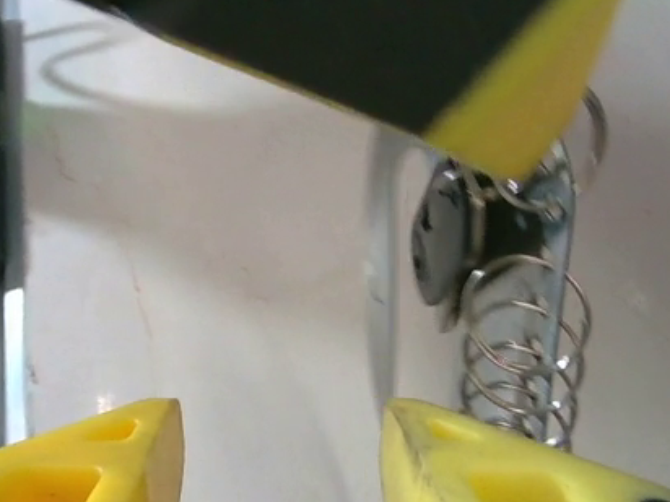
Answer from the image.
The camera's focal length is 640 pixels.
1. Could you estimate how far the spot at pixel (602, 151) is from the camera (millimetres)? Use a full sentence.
The spot at pixel (602, 151) lies at roughly 301 mm from the camera.
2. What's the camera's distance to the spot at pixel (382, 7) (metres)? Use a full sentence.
The spot at pixel (382, 7) lies at roughly 0.065 m from the camera.
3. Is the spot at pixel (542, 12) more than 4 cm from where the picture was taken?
Yes.
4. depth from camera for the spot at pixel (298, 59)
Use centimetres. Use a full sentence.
The spot at pixel (298, 59) appears at a camera distance of 6.4 cm.
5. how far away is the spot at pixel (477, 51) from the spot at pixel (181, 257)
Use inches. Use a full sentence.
The actual distance between the spot at pixel (181, 257) and the spot at pixel (477, 51) is close to 9.5 in.
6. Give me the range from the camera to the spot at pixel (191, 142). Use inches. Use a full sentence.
From the lens, the spot at pixel (191, 142) is about 12.9 in away.
